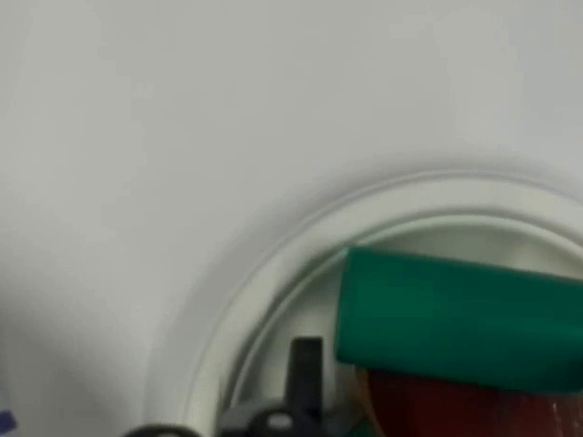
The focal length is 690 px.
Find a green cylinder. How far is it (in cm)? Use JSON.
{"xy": [459, 321], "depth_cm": 16.5}
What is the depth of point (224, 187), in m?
0.19
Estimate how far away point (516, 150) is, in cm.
19.7
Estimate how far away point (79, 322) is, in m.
0.19
